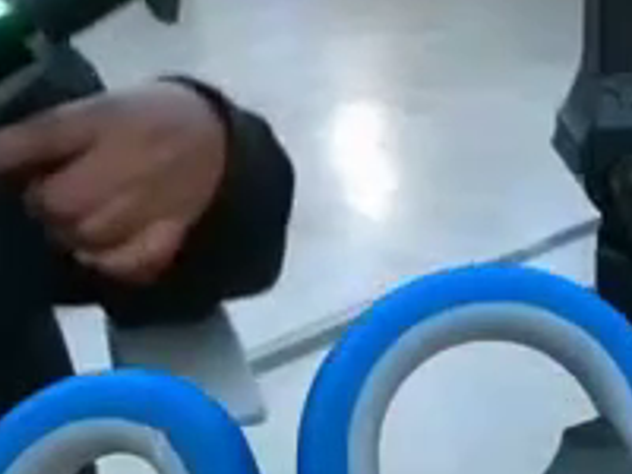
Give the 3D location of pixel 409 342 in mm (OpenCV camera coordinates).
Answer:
(9, 10, 99)

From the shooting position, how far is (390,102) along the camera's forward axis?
12.974 ft

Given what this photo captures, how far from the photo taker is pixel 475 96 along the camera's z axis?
396.5 cm

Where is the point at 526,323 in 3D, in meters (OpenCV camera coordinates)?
(0.020, 0.008, 0.096)

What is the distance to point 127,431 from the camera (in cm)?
10.6

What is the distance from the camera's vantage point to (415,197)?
309.6cm

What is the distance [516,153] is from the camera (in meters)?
3.401

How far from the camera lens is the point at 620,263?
621 millimetres

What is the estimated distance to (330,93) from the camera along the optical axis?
4132 millimetres

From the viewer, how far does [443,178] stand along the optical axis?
3240mm

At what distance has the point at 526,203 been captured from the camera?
3.009 m
